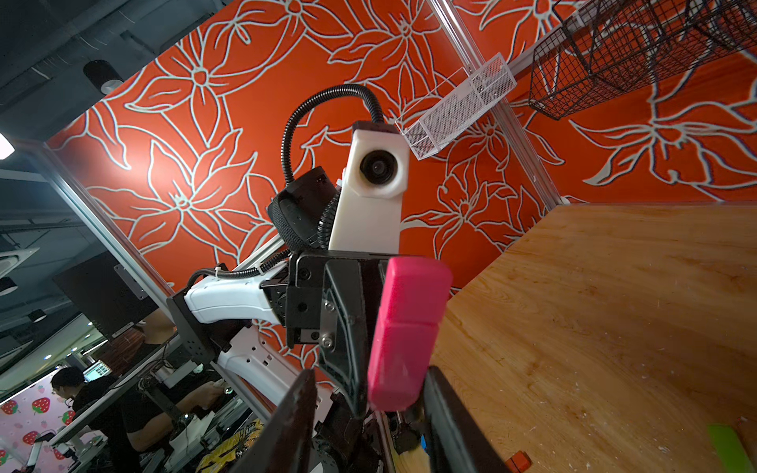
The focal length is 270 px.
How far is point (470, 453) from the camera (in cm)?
6.1
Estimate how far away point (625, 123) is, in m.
0.542
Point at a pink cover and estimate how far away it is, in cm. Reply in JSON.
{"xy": [419, 278], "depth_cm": 8.0}
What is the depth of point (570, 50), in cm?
52.5
